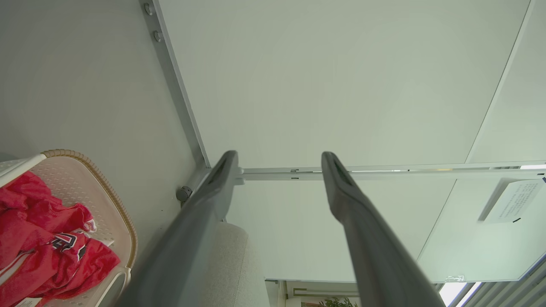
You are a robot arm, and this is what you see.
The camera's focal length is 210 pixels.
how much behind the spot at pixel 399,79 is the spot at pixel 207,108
Around 12.7cm
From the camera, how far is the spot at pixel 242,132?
Around 87.8cm
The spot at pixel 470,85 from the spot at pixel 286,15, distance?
Around 66.3cm
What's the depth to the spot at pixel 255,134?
Around 87.5cm
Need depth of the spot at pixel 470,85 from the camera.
Around 68.5cm
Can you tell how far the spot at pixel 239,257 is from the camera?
Around 63.3cm
